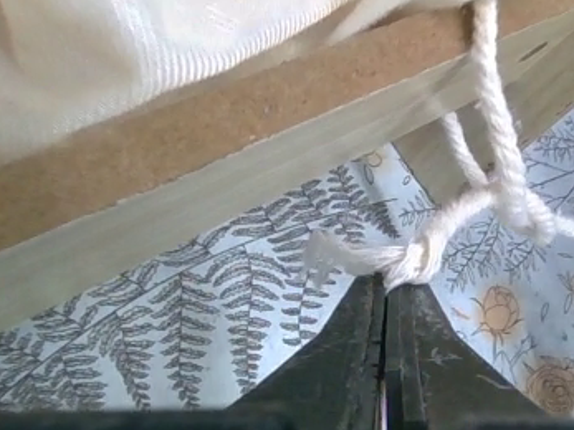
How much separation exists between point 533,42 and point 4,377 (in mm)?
172

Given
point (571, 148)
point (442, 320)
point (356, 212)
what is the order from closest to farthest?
point (442, 320), point (356, 212), point (571, 148)

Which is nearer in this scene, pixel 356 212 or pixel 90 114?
pixel 90 114

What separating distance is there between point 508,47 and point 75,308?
14.9 centimetres

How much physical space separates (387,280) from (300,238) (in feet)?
0.408

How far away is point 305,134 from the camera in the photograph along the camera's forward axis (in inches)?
5.37

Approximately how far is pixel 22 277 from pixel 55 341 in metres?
0.106

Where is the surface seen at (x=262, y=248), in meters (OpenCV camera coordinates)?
(-0.007, 0.012, 0.253)

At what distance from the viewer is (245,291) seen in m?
0.245

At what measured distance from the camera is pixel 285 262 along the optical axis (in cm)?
25.4

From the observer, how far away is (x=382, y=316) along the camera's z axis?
0.114 metres

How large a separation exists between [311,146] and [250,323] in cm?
10.8

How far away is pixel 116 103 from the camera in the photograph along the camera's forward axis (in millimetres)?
113

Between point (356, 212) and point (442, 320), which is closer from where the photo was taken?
point (442, 320)

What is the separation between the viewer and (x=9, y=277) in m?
0.119

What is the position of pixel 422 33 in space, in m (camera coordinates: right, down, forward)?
(0.028, -0.038, 0.145)

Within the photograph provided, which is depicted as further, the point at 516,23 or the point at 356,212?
the point at 356,212

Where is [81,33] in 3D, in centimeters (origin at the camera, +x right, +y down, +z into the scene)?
(-2.8, -2.6, 10.6)

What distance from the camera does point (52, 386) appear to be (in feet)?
0.713

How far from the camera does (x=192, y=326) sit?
236mm

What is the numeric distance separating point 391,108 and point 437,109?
0.124ft

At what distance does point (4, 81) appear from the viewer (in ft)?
0.355

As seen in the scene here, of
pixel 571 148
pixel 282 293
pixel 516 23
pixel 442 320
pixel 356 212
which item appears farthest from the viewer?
pixel 571 148
